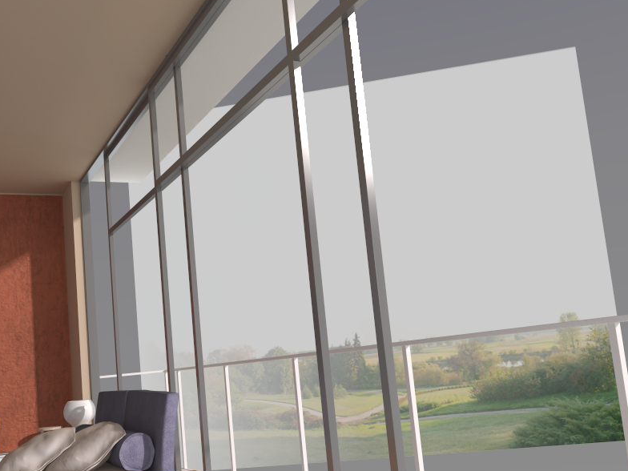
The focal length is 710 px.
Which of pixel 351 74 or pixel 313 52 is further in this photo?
pixel 313 52

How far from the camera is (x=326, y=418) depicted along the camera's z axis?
2978 mm

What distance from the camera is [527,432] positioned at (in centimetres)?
2212

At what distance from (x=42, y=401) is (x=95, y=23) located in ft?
15.4

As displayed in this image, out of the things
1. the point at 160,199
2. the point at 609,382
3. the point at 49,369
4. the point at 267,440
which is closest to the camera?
the point at 160,199

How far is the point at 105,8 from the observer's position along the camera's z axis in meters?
4.16

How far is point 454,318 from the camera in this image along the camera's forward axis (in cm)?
2308

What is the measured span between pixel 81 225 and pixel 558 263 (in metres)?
18.4

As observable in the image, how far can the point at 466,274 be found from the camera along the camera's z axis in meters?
23.2

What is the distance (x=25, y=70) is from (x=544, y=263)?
801 inches

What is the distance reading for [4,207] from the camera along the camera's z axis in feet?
25.4

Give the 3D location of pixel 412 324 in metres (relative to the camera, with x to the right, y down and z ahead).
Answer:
(3.26, 2.94, 23.31)

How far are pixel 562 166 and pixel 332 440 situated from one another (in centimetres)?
2195

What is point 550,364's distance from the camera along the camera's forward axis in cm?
2229

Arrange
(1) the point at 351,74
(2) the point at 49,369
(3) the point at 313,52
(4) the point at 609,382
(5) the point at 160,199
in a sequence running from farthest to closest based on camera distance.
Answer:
(4) the point at 609,382 > (2) the point at 49,369 > (5) the point at 160,199 > (3) the point at 313,52 > (1) the point at 351,74

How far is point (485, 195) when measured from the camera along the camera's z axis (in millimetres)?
23500

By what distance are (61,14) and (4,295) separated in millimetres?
4299

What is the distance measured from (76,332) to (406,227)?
57.1 feet

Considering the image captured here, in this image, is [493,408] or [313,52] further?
[493,408]

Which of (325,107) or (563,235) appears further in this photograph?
(325,107)

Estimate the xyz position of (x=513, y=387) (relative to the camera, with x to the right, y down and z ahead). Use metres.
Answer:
(6.32, 4.82, 22.40)

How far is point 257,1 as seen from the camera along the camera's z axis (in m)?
4.26

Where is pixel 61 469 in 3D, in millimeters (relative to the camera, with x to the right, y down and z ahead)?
(-1281, 1187, 3553)
